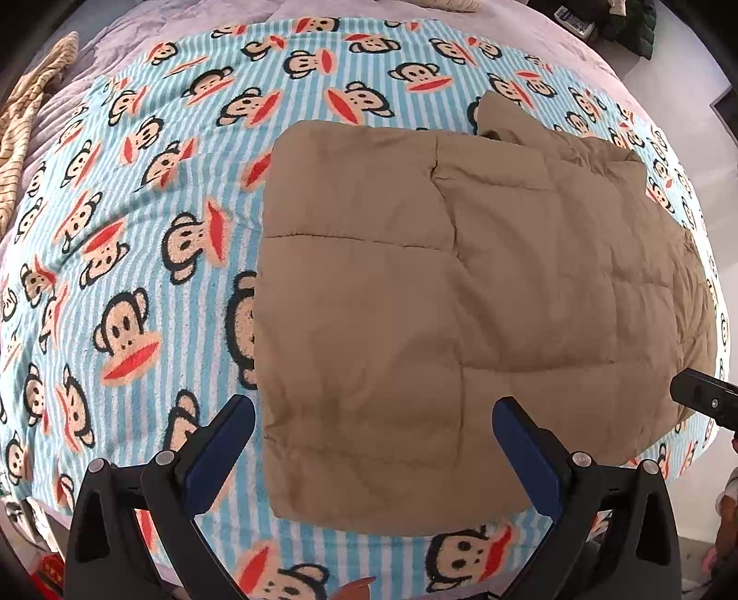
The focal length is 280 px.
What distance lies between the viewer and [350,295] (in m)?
0.147

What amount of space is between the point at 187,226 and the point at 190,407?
153mm

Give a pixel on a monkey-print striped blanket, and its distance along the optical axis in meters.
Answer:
(138,258), 0.191 meters

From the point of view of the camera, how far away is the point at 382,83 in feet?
0.873

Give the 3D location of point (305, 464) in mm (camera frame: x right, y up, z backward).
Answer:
(-38, -84, -144)

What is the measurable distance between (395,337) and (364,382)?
0.028 metres

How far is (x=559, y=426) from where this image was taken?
151mm

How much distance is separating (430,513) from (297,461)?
0.084 meters

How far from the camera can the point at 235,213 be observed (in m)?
0.210

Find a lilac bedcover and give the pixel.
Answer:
(138, 27)

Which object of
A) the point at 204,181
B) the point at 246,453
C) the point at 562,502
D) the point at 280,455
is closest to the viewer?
the point at 562,502

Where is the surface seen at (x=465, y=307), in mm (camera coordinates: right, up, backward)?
(51, 5, -150)

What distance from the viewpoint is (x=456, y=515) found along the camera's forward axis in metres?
0.138

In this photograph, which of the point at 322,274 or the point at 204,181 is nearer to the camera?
the point at 322,274

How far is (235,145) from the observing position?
0.222 metres

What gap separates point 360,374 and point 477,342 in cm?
6.7

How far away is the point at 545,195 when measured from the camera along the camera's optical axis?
0.156 m

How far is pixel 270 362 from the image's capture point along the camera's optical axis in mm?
146

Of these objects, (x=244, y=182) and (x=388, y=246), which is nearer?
(x=388, y=246)
